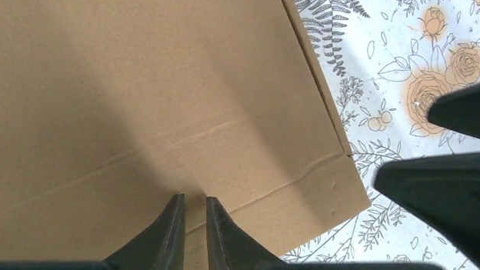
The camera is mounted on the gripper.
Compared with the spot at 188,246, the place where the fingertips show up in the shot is higher.
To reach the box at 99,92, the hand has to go left.
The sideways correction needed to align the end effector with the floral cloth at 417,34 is 5.9 inches to the right.
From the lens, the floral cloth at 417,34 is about 8.9 inches away.
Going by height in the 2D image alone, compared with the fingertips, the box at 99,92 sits higher.
